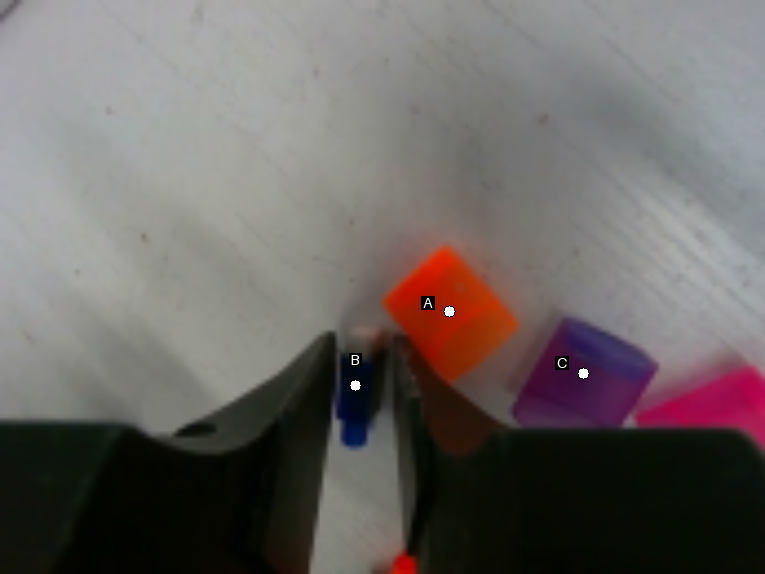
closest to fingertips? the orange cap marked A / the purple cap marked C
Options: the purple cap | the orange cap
the orange cap
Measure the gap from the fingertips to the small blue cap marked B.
13 millimetres
